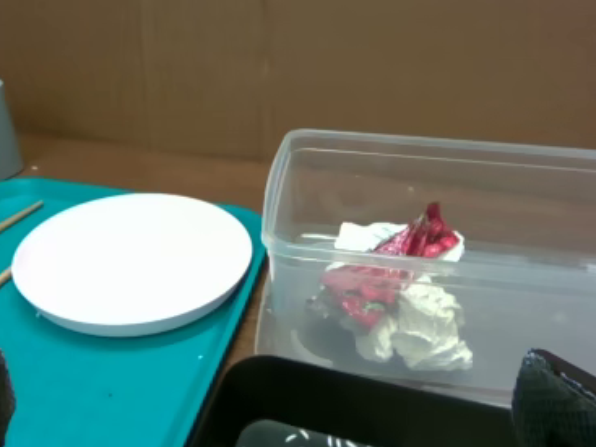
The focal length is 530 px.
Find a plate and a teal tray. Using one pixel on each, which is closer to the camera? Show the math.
Plate: pixel (132, 260), depth ~ 43.3 cm
Teal tray: pixel (111, 390), depth ~ 31.8 cm
Comparison: 31.8 < 43.3
Closer: teal tray
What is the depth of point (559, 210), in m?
0.43
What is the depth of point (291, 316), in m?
0.32
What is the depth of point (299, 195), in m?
0.45
